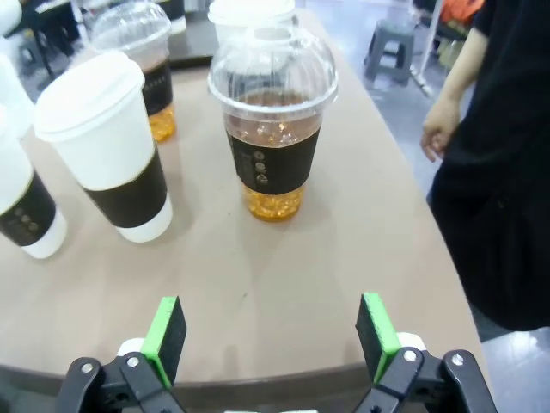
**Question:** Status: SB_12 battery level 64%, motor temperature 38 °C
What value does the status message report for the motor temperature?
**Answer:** 38 °C

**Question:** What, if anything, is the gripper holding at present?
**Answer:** The gripper is not holding anything.

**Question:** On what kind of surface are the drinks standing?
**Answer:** A beige tabletop

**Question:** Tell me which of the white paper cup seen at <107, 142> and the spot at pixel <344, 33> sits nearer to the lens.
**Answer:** white paper cup seen at <107, 142>

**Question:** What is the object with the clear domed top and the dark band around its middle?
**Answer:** A clear plastic cup

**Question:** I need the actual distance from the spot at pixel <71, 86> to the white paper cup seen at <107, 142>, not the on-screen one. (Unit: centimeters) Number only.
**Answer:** 5.4

